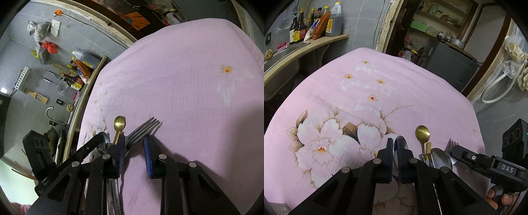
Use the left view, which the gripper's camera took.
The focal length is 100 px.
[INFO] depth reading for the point at (181,135) (cm): 7.5
[INFO] distant one of the point at (99,32), the point at (212,61): point at (99,32)
[INFO] depth at the fork at (142,131) (cm): 10.3
